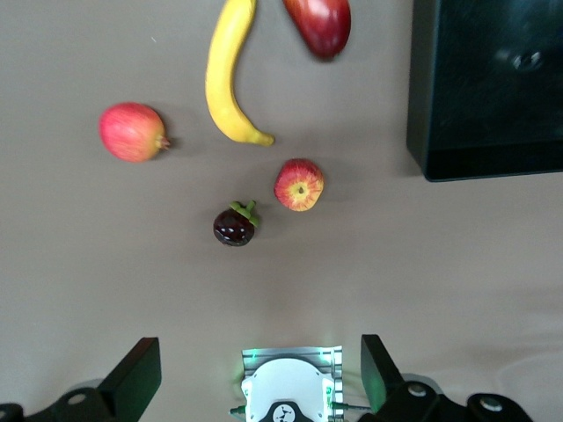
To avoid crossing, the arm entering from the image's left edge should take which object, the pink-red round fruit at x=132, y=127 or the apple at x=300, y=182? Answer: the pink-red round fruit
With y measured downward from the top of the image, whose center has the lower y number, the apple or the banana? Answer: the banana
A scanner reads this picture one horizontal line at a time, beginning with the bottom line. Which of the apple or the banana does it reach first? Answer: the apple
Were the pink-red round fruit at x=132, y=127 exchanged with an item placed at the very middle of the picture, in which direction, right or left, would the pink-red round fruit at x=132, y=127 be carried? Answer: right
